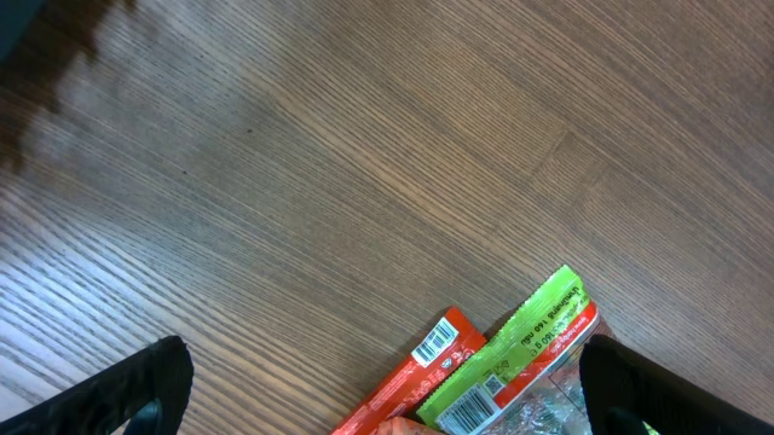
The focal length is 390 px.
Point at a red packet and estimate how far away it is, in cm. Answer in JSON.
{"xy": [452, 342], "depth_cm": 26.1}
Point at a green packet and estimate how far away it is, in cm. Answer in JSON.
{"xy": [517, 381], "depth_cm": 26.5}
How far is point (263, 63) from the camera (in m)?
0.230
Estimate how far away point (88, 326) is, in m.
0.241
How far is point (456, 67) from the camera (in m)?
0.243
